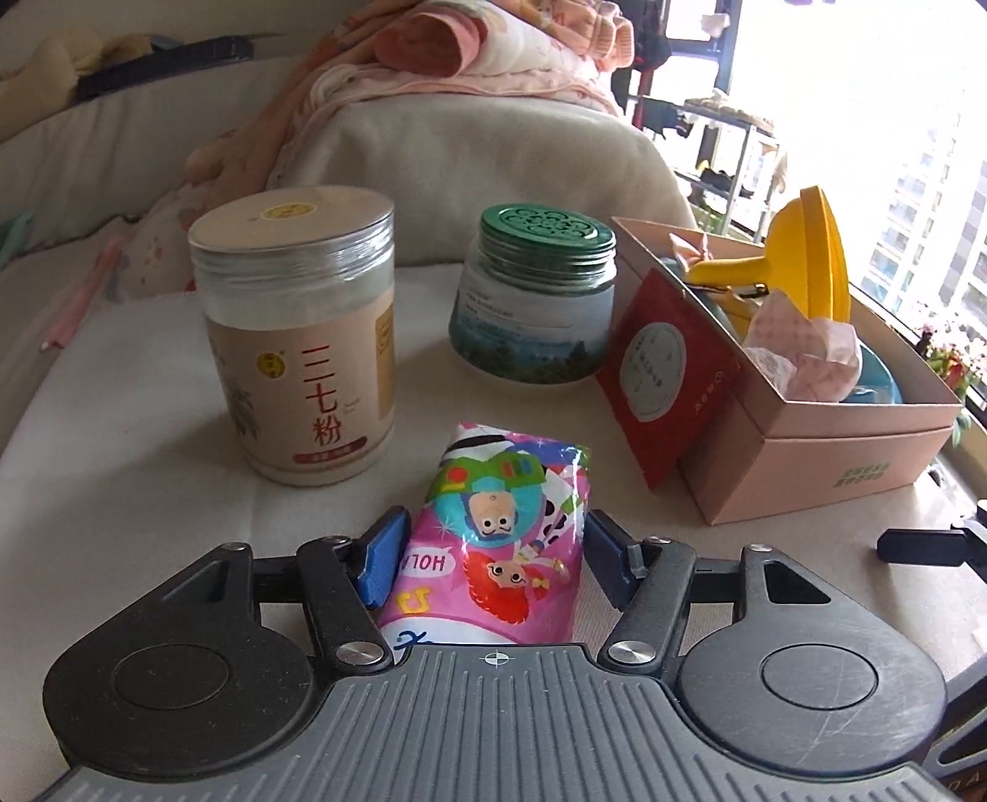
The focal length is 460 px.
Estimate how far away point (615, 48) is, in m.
0.37
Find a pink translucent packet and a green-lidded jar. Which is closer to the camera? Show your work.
Pink translucent packet: at (491, 561), depth: about 11.9 cm
Green-lidded jar: at (532, 310), depth: about 19.6 cm
Compare the depths: 11.9 < 19.6
Closer to the camera: pink translucent packet
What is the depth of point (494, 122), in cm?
27.1
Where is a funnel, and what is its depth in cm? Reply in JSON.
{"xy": [803, 263], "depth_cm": 19.1}
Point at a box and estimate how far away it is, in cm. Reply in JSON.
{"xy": [769, 455], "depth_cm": 15.3}
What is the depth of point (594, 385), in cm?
25.0
